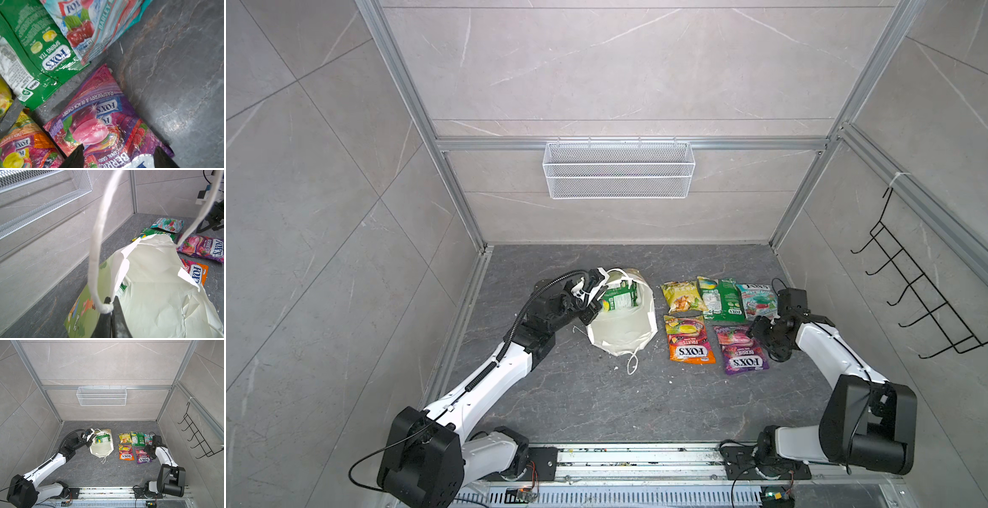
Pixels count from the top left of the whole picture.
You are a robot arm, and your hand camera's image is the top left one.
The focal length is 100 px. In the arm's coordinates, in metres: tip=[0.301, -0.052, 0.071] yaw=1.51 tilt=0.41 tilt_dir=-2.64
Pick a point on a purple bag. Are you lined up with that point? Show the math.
Purple bag: at (105, 120)
Going straight down, the gripper lands at: (124, 131)
Error right in the image ≈ -0.023 m
Error up in the image ≈ 0.012 m
Image right, in the arm's axes = (cos(yaw), sin(yaw)) = (cos(1.51), sin(1.51)) = (0.061, 0.998)
Image up, in the arm's axes = (-sin(yaw), cos(yaw)) = (-0.998, 0.061)
Move = error right × image right + error up × image up = -0.023 × (0.061, 0.998) + 0.012 × (-0.998, 0.061) = (-0.013, -0.022) m
Target = tip + move = (0.301, -0.052) + (-0.013, -0.022) = (0.288, -0.074) m
Length of the move = √((-0.013)² + (-0.022)²) = 0.026 m
Lined up (within 0.02 m)? 0.026 ≥ 0.02, so no
